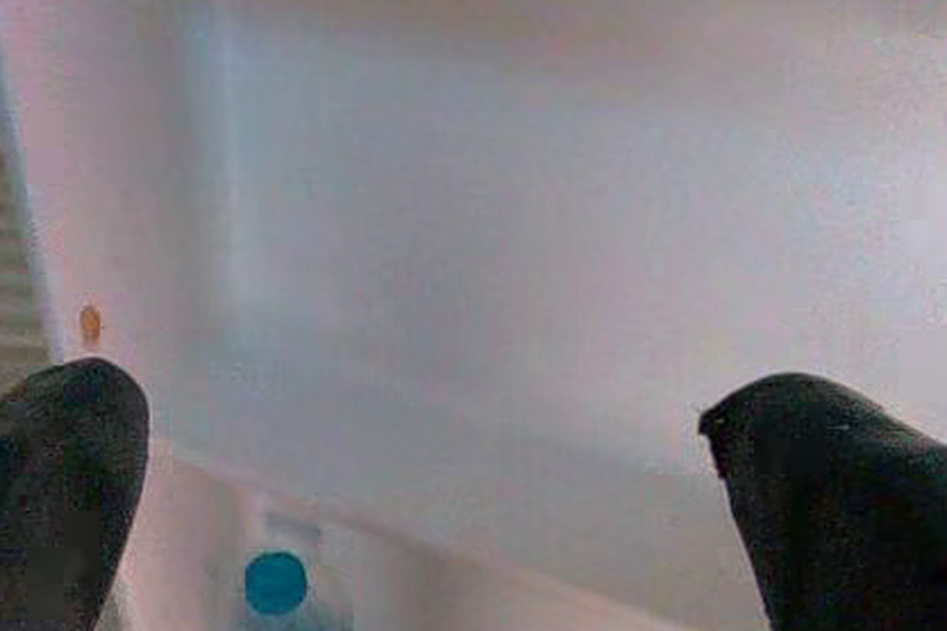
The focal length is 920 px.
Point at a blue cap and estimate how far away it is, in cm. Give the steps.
Pixel: (275, 582)
Edges: (246, 583), (307, 583)
Size in pixels = 307 - 246 = 61 px
Physical size ≈ 2.9 cm
Distance = focal length * physical size / size in pixels = 920 * 2.9 / 61 = 43.7 cm
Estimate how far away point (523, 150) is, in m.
0.268
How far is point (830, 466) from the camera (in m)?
0.081
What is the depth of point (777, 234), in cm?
25.2
